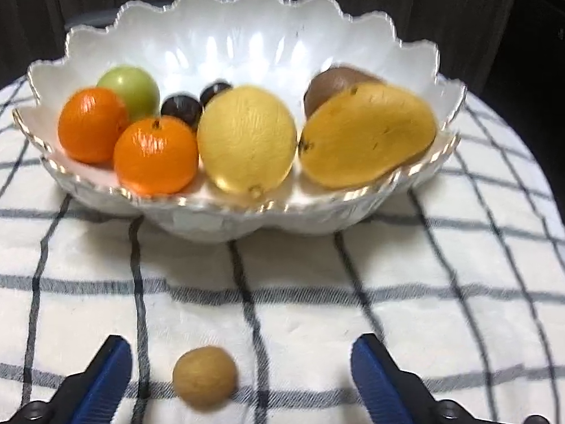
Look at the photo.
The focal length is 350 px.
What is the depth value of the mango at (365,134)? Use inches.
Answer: It's 6.2 in away.
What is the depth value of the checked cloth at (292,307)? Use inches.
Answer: It's 6.5 in away.
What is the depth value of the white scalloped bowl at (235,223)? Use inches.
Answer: It's 5.2 in away.
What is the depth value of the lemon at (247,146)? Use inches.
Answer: It's 6.4 in away.
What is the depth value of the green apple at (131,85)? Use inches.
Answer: It's 7.9 in away.
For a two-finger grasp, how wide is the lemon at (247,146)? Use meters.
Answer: I'd put it at 0.053 m.
